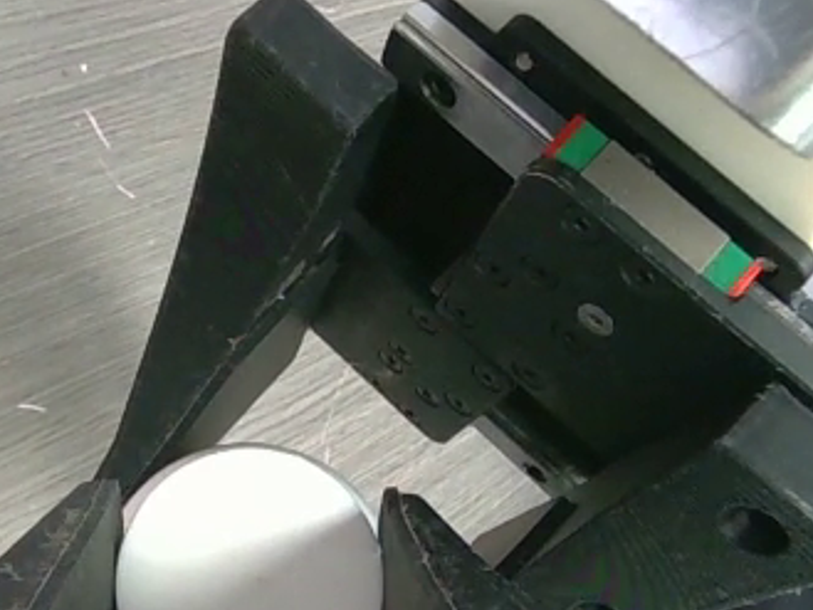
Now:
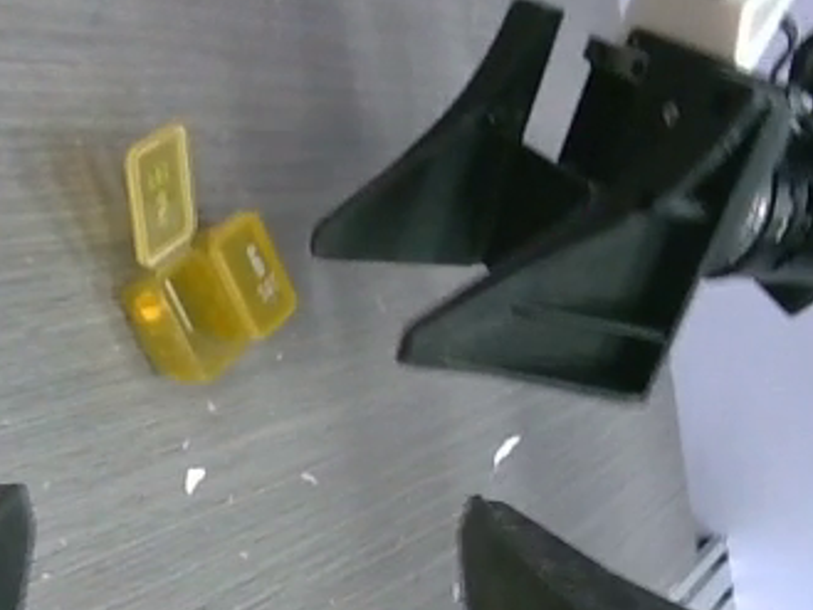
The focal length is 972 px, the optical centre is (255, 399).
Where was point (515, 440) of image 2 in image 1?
hidden
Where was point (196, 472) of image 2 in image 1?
out of view
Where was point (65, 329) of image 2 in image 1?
out of view
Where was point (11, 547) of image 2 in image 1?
on the gripper
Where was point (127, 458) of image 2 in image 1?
out of view
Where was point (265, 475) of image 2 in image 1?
out of view
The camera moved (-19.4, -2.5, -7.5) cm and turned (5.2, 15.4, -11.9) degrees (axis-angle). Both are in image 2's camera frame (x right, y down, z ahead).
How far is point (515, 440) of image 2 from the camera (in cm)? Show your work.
Same point in image 1: hidden, so can't triangulate
Depth by eye: about 52.5 cm
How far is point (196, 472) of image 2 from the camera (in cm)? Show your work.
Same point in image 1: out of view, so can't triangulate
Depth by eye: about 34.2 cm
